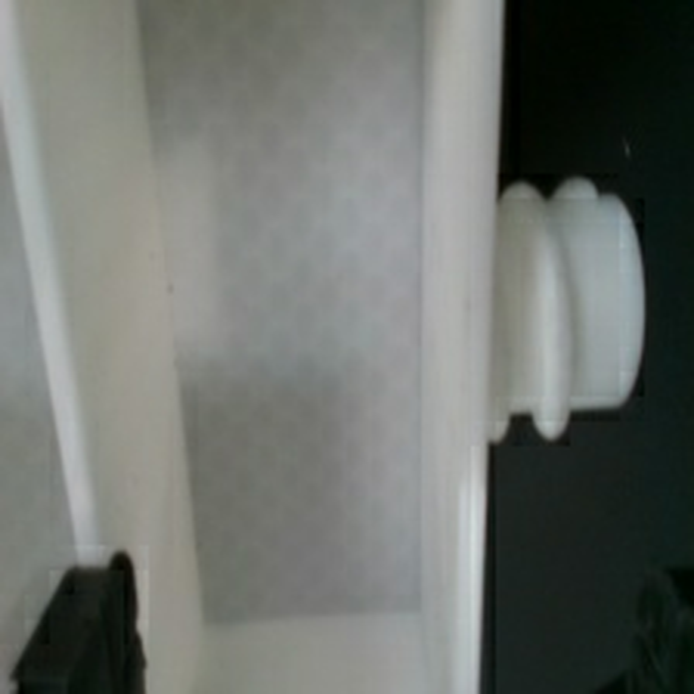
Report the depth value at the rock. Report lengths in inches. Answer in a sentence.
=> No rock in view, so I can't say.
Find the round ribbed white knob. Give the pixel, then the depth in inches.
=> (565, 305), 3.2 in
